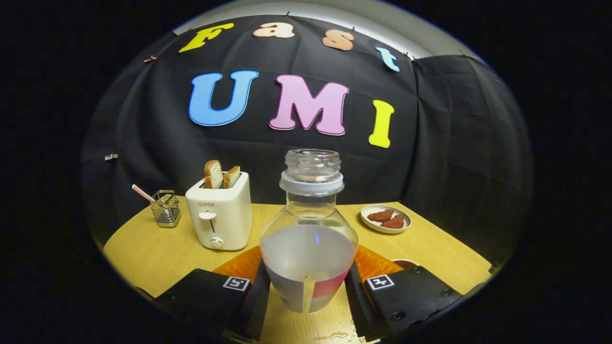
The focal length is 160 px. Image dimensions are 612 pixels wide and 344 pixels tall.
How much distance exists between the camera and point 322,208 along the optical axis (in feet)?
0.281

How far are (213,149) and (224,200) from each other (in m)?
0.415

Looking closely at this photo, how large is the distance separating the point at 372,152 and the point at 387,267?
0.796m

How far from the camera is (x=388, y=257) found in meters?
0.318

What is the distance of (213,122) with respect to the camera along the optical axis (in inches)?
19.89

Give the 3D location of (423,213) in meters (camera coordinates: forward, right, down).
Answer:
(0.862, 0.796, 0.282)

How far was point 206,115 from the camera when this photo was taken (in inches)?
19.13

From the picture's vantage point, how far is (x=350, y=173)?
775 mm

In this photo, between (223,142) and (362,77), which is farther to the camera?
(362,77)

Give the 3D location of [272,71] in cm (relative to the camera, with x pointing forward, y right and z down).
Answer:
(52.4, -16.6, -54.4)

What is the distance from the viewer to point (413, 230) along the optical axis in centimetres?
44.6

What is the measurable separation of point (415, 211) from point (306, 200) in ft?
3.778

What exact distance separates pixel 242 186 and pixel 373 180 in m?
0.726

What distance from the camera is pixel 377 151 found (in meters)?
0.805

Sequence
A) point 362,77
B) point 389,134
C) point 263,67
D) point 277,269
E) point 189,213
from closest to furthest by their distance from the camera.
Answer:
point 277,269, point 189,213, point 263,67, point 362,77, point 389,134

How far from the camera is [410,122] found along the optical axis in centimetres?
86.3

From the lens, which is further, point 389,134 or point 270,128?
point 389,134
